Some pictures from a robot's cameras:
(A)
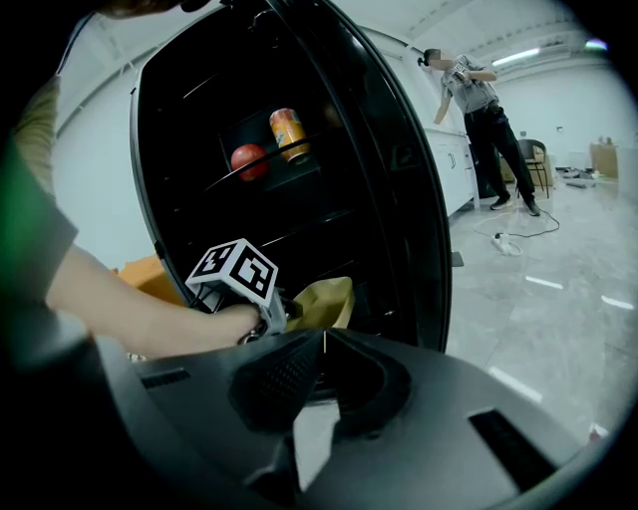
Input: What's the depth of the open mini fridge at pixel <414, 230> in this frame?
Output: About 0.14 m from the camera.
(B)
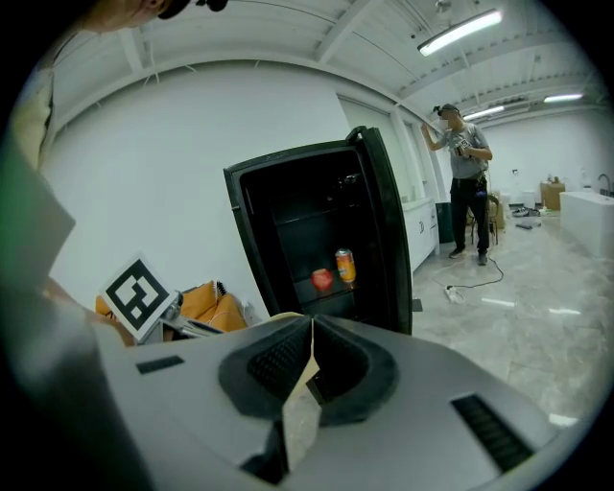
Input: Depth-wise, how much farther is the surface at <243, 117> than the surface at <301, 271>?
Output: Just about 0.27 m.
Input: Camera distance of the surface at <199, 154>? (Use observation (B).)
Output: Roughly 0.83 m.
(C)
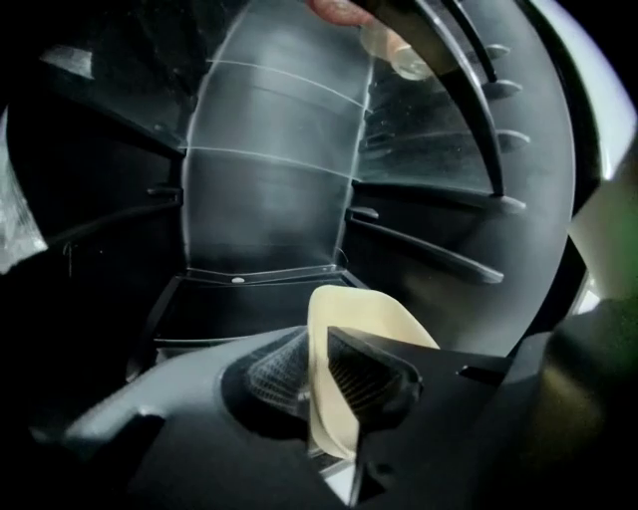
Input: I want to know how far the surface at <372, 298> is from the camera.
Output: Looks like 0.17 m.
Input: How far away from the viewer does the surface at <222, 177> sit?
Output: It's roughly 0.20 m from the lens.
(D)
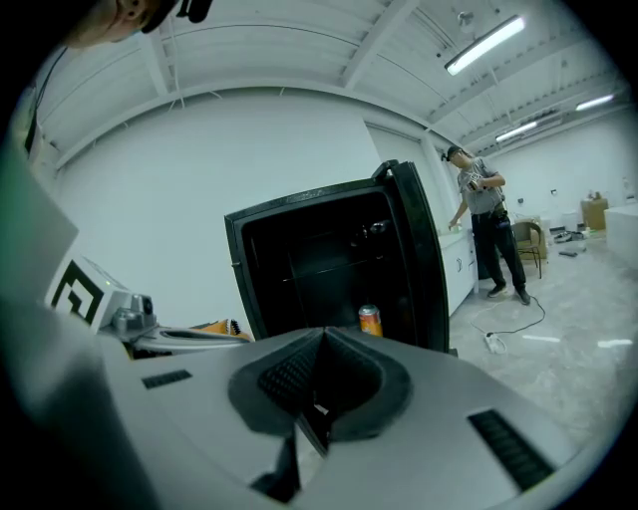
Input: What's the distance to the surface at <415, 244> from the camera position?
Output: I'd say 0.25 m.
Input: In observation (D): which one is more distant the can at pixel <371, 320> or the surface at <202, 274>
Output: The surface at <202, 274>.
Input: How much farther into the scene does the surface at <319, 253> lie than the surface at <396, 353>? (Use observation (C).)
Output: Approximately 0.26 m.
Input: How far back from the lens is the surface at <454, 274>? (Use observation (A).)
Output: It's 0.61 m away.
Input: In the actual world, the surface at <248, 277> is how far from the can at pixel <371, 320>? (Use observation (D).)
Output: It comes to 0.35 m.
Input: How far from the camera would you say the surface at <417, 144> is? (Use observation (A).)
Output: I'd estimate 0.10 m.
